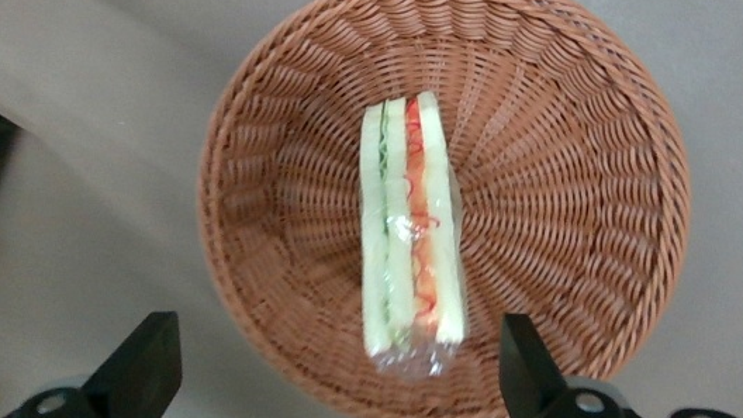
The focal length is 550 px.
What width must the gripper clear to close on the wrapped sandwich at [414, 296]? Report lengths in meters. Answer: About 0.052 m.
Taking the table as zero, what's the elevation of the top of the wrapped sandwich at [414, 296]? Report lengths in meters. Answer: About 0.129 m.
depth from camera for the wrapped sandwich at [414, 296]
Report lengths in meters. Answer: About 0.271 m.
